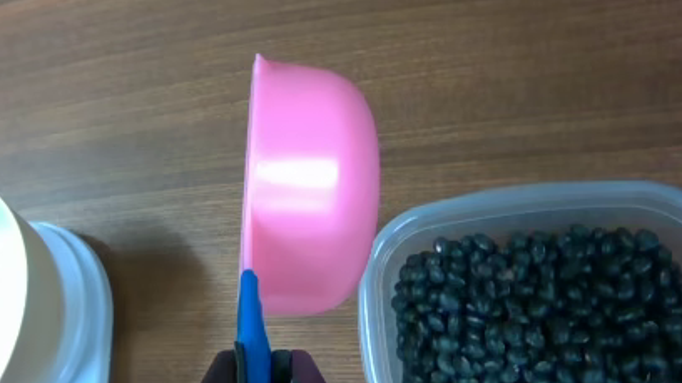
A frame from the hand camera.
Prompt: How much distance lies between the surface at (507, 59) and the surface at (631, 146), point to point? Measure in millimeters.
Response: Roughly 93 mm.

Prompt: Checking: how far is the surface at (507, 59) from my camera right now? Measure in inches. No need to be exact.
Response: Somewhere near 15 in.

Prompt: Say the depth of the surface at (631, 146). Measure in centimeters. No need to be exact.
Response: Roughly 34 cm.

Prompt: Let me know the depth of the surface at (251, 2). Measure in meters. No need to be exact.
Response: That's 0.44 m.

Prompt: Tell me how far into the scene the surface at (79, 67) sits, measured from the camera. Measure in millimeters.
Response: 445 mm from the camera.

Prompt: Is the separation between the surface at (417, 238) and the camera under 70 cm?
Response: Yes

